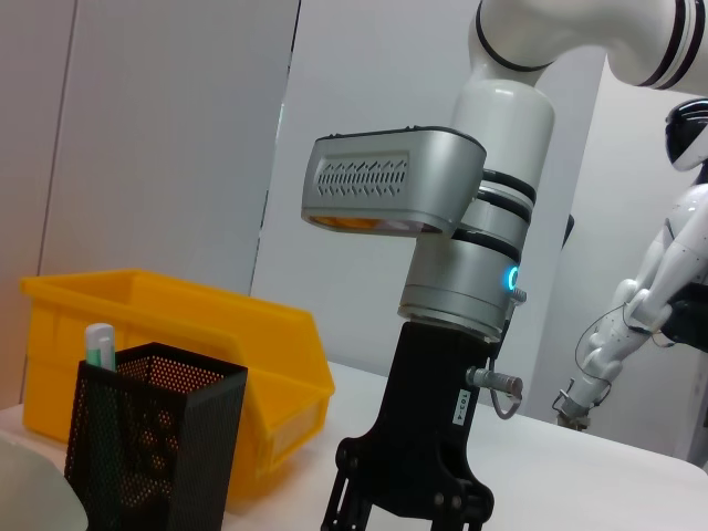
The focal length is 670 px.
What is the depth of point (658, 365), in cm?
239.5
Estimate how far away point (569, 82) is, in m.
0.83
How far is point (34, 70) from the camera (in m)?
0.52
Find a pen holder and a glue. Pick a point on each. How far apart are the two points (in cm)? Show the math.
Pen holder: pixel (156, 437), depth ≈ 36.3 cm
Glue: pixel (101, 344), depth ≈ 38.4 cm
Gap across the image ≈ 6.0 cm
Depth gap = 38.4 − 36.3 = 2.1 cm
Total distance = √(gap across the image² + depth gap²) = √(6.0² + 2.1²) = 6.4 cm
